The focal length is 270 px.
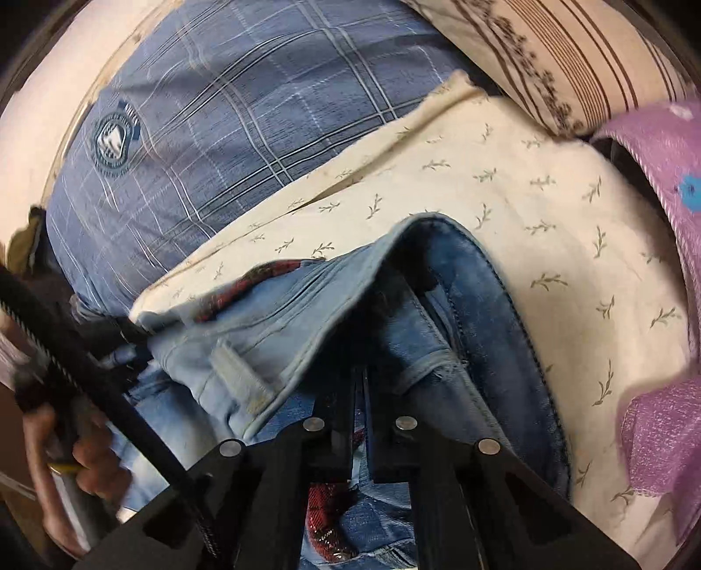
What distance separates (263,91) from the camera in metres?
0.23

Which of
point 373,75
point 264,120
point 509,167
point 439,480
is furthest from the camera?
point 264,120

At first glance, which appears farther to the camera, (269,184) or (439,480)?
(269,184)

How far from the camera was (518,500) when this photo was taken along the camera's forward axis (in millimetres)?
47

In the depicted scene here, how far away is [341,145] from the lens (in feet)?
0.88

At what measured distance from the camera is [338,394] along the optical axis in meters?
0.10

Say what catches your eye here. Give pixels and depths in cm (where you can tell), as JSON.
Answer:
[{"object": "blue plaid pillow", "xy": [218, 131], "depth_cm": 25.6}, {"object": "jeans", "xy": [272, 333]}, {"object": "sheet", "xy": [547, 197], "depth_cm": 15.7}, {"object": "striped pillow", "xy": [569, 57]}]

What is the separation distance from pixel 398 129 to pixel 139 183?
0.39 metres

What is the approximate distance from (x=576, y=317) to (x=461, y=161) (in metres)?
0.16

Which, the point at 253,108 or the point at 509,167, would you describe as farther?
the point at 253,108

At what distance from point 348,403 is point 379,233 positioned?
16.5 centimetres

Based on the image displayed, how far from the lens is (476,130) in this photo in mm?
199

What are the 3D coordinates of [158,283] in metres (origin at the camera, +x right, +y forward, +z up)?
(-0.354, 0.393, 0.028)

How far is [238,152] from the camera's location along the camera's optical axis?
27.6cm

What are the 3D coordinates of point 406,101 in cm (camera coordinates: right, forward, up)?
(5.4, 22.5, 20.9)

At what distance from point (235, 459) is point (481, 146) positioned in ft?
0.89

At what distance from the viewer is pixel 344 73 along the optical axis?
0.690 ft

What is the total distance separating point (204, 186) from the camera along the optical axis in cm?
30.4
